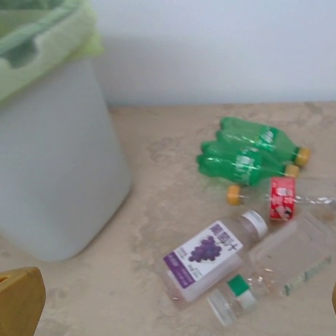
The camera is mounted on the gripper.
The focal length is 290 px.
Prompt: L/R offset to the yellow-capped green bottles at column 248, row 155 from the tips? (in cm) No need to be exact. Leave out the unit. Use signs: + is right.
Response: +9

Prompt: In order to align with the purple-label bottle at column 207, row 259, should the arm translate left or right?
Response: right

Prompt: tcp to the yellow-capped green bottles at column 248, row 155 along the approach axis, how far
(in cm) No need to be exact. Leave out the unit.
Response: 35

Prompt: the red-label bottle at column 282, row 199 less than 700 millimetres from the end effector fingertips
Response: yes

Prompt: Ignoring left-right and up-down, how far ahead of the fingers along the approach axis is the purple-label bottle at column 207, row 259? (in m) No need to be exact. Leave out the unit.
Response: 0.21

